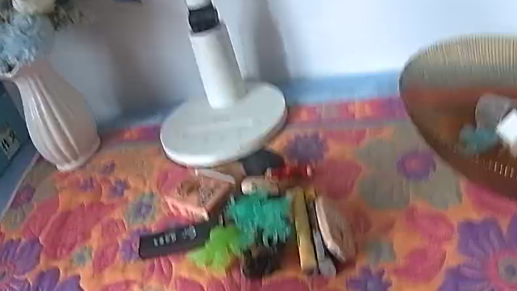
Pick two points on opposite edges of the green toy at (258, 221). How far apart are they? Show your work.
Physical span ≈ 3.8 cm
Edge pixels: (257, 243), (260, 194)
Span in the image = √((260 - 257)² + (243 - 194)²) = 49 px
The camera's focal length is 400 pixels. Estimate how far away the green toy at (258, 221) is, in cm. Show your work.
Distance from the camera = focal length · physical span / span in the image = 400 · 3.8 / 49 = 31.0 cm
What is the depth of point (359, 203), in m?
0.345
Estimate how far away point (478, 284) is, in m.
0.264
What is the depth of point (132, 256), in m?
0.344
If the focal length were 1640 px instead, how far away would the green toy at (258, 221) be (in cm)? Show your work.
Distance from the camera = focal length · physical span / span in the image = 1640 · 3.8 / 49 = 127.2 cm
